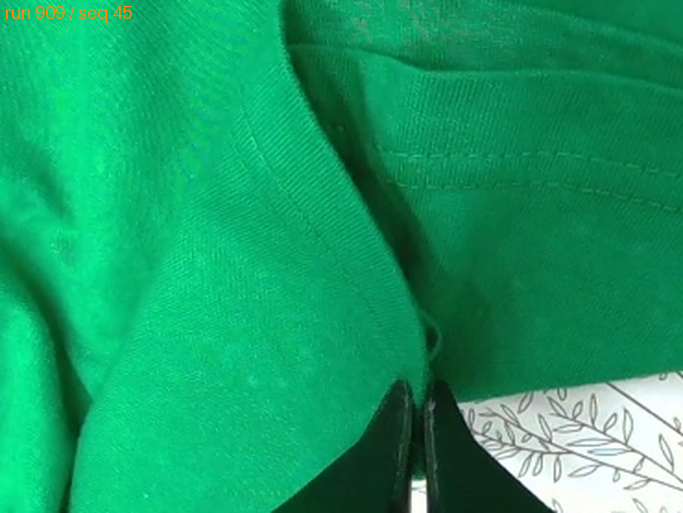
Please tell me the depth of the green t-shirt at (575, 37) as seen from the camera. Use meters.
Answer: 0.116 metres
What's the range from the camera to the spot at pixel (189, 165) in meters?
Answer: 0.149 metres
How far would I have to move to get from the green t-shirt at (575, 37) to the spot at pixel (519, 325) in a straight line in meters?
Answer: 0.054 metres
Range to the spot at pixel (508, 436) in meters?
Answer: 0.153 metres
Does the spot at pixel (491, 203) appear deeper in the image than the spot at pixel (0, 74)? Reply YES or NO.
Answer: NO
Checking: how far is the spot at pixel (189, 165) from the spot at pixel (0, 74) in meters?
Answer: 0.040 metres
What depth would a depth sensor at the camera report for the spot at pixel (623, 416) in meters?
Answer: 0.142 metres
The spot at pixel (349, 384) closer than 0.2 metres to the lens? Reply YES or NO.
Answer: YES
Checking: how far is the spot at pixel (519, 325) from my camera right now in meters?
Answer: 0.138 metres
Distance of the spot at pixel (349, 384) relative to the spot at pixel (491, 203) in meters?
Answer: 0.050 metres
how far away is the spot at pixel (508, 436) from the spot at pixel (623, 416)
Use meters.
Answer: 0.025 metres
